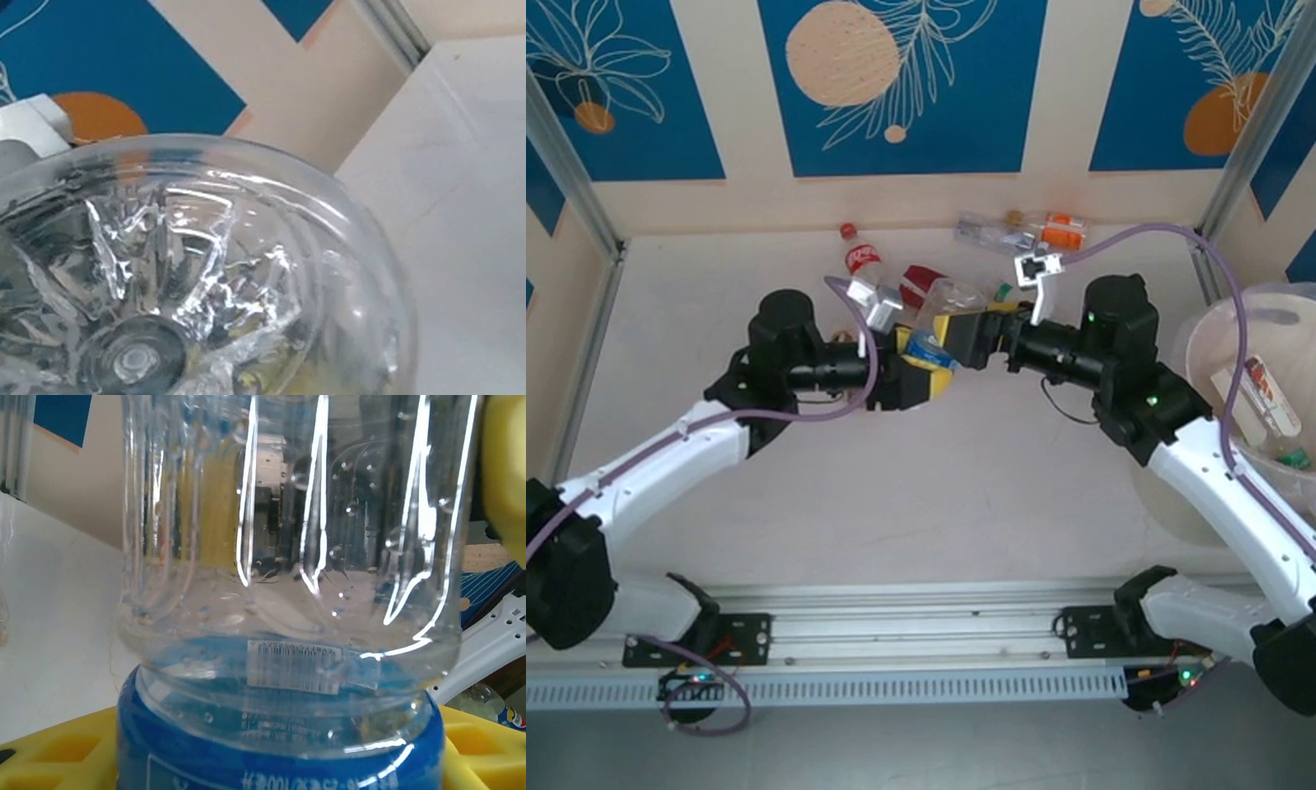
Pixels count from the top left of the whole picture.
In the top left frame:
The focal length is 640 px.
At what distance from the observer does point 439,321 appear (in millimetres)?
549

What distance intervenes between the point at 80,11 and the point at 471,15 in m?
0.464

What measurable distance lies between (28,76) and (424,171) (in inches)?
17.33

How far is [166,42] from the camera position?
75.5 centimetres

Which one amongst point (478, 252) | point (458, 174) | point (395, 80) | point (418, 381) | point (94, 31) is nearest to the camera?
point (418, 381)

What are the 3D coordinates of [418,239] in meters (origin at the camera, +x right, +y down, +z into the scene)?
(0.155, 0.043, 0.636)

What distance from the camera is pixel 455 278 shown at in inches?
22.40

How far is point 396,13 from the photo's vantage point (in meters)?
0.875

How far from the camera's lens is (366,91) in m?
0.907

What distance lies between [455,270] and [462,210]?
7.4cm

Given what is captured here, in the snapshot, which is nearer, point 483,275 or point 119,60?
point 483,275

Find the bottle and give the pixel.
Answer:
(124, 360)

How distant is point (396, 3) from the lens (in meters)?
0.867

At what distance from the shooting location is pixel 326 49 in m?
0.865

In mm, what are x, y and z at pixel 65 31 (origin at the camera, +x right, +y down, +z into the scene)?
(-215, -180, 701)

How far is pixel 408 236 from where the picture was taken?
64.8cm

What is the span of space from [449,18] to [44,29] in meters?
0.493

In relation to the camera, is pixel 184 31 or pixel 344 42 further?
pixel 344 42
